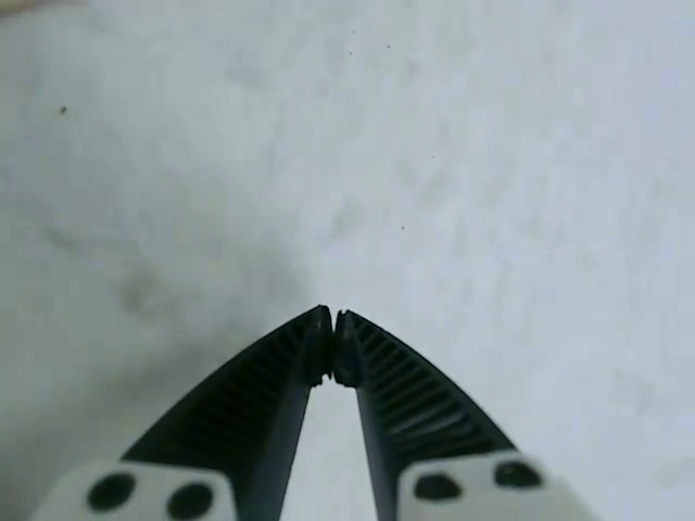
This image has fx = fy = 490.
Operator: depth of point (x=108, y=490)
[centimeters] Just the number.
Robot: 7.5
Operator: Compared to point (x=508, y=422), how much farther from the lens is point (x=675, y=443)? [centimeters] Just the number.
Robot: 2.9
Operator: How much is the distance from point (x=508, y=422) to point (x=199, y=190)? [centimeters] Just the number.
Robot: 12.9
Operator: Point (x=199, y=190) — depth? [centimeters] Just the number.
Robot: 14.0
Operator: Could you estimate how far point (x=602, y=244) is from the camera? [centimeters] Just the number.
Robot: 19.5
